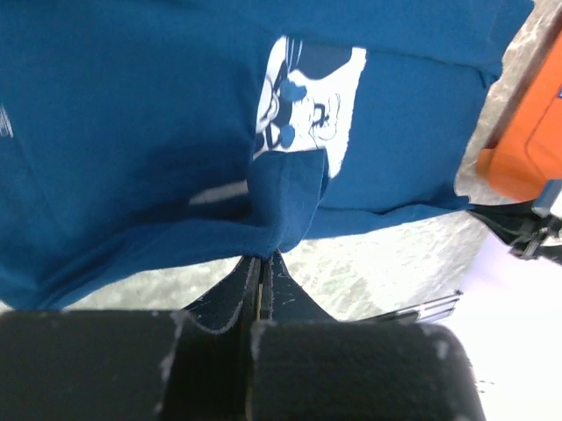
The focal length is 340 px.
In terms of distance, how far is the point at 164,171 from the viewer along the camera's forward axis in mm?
278

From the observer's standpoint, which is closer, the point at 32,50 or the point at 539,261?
the point at 32,50

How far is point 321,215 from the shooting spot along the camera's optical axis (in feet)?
1.347

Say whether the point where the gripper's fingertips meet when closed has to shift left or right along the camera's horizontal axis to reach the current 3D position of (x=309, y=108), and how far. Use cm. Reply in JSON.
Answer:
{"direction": "right", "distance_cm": 3.5}

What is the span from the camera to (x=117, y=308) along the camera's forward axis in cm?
32.3

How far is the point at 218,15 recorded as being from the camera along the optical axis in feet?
0.803

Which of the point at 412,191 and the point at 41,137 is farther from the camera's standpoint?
the point at 412,191

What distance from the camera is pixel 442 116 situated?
460mm

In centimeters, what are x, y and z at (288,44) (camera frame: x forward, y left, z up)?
(29.0, -0.7, 14.3)

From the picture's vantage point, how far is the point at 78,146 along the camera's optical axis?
23.5 centimetres

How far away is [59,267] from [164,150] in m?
0.122

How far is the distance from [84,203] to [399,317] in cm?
62.6

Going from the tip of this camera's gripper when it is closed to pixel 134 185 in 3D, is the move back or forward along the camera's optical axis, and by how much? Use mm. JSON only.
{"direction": "forward", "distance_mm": 121}

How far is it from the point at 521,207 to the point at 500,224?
0.108 feet

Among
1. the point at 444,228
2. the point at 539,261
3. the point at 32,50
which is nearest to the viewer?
the point at 32,50

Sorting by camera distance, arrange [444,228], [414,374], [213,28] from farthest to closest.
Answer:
[444,228] → [213,28] → [414,374]

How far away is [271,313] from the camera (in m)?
0.079

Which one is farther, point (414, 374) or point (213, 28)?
point (213, 28)

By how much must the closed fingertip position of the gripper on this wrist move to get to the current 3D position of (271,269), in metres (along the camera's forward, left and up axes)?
(-0.037, -0.003, -0.001)

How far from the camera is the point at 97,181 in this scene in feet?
0.827

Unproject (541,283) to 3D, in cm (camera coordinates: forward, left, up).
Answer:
(71.4, -55.0, -15.0)

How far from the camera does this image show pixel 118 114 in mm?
240

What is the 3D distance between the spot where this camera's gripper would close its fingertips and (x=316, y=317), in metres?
0.074

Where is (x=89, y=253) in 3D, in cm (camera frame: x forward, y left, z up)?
(26.8, 15.0, -3.2)

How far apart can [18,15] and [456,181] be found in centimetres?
58.6

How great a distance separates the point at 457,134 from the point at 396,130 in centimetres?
14.5

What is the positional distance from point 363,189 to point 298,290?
359 mm
